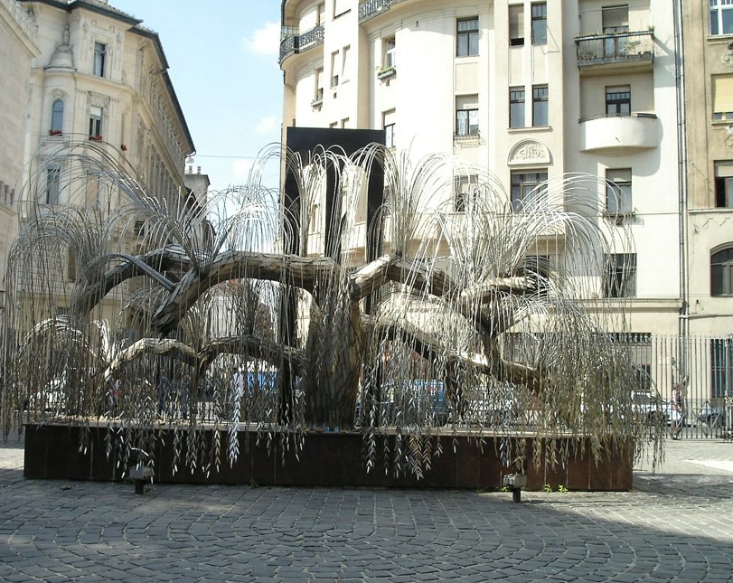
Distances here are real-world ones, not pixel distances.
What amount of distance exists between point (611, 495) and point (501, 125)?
22205 millimetres

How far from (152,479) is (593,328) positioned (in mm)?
5980

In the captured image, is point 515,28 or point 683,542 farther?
point 515,28

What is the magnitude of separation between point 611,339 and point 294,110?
111 feet

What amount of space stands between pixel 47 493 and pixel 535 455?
19.8 ft

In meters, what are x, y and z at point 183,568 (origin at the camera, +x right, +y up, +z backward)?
(-1.46, -2.21, -6.31)

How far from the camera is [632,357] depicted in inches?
432

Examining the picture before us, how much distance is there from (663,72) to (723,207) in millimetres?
5622

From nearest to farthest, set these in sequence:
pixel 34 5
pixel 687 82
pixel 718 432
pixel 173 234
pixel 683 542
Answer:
pixel 683 542, pixel 173 234, pixel 718 432, pixel 687 82, pixel 34 5

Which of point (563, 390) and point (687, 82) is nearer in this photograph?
point (563, 390)

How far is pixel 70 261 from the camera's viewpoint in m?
13.7

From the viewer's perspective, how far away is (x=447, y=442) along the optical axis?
10.6m

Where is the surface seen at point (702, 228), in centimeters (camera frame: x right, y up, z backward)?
(1211, 228, -2859)

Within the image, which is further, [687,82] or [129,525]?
[687,82]

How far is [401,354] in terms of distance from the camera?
1005cm

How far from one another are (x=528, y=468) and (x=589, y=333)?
6.49 ft

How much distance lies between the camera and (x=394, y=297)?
10.7 meters

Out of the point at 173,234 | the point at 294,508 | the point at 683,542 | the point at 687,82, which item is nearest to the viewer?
the point at 683,542

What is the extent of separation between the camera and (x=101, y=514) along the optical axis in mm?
8375

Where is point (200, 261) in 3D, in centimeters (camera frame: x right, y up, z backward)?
(-220, 39, -1047)

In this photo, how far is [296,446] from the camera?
1032 cm

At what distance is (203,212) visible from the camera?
1033 centimetres

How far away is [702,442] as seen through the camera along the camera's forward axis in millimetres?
20465
